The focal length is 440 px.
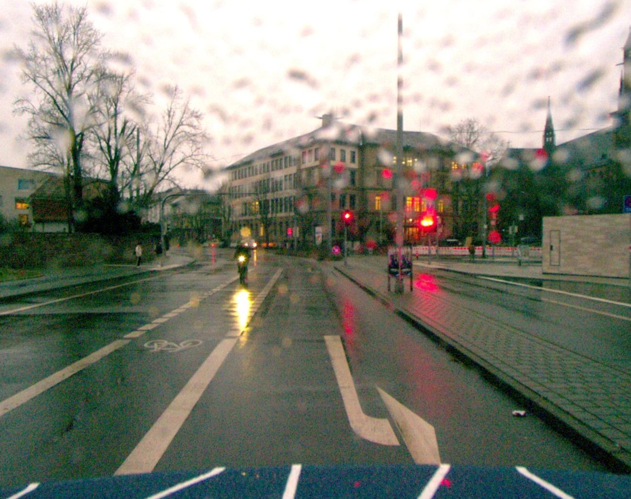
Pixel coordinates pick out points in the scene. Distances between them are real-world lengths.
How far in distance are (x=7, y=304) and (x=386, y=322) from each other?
37.5ft

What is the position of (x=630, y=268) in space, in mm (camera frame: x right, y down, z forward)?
(13159, 781, 18950)

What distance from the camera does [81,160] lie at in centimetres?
3778

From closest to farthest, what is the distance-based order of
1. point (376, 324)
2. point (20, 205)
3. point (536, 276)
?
1. point (376, 324)
2. point (536, 276)
3. point (20, 205)

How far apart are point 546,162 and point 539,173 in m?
6.31

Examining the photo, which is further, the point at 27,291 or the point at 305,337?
the point at 27,291

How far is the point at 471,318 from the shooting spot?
340 inches

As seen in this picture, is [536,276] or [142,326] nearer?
[142,326]

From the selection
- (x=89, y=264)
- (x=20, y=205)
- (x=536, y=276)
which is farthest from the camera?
(x=20, y=205)

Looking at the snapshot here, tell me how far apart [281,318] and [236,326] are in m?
1.14

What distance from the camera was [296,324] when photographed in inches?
352

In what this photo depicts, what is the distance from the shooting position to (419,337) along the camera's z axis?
7.51 m

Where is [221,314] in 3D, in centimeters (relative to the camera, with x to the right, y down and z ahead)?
(-225, 155, 1040)

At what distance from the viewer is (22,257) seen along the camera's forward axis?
1030 inches

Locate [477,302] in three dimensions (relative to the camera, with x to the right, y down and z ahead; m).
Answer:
(4.39, 1.43, 12.19)

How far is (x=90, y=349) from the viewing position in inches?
279

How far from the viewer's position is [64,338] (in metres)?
7.96

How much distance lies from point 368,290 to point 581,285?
12.4m

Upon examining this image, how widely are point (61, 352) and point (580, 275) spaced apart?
69.2ft

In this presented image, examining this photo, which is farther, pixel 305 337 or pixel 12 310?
pixel 12 310

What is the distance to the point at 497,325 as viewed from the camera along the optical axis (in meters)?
8.68

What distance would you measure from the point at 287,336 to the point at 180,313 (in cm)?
402

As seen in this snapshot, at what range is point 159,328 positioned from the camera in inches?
352
